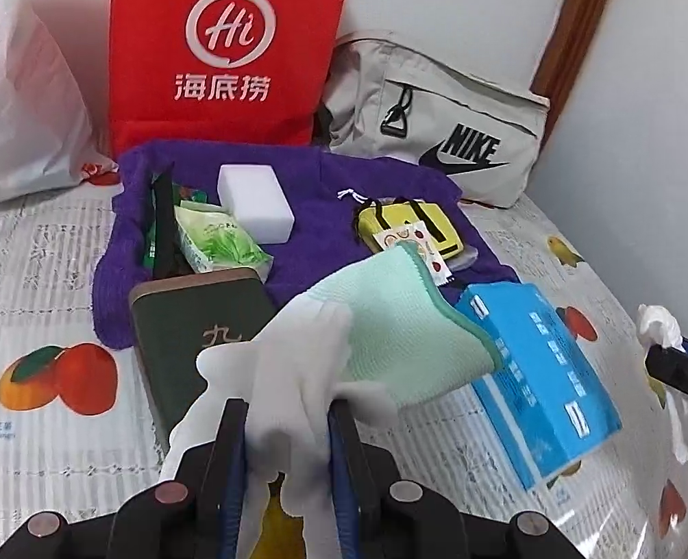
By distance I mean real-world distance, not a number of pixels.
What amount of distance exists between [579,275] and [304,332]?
0.524 m

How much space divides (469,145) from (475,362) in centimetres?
41.7

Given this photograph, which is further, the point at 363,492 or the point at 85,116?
the point at 85,116

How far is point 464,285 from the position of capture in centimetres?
38.7

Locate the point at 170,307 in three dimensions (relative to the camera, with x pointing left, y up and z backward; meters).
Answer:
(0.090, -0.014, -0.207)

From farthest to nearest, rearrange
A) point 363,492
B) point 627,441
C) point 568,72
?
point 568,72
point 627,441
point 363,492

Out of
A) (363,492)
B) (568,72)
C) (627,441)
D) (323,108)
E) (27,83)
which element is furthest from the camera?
(568,72)

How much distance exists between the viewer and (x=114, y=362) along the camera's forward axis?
0.236 metres

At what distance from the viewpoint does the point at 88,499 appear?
0.172 meters

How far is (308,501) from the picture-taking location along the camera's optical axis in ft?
0.316

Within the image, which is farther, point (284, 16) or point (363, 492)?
point (284, 16)

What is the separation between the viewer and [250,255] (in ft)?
0.940

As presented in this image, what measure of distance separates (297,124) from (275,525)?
15.55 inches

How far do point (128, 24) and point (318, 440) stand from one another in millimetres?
382

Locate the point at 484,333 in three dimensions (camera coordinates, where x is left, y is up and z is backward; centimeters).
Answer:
(-5.7, -2.1, -16.4)

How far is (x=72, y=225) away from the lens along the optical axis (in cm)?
30.7

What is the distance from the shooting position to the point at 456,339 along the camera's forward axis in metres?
0.160

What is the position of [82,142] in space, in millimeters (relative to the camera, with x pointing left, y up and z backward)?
(250, 140, -339)

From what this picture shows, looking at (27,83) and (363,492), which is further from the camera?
(27,83)

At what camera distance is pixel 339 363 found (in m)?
0.136

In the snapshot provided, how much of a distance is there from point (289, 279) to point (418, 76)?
12.30 inches

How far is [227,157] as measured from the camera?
39.3 cm

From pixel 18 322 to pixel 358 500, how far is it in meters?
0.275
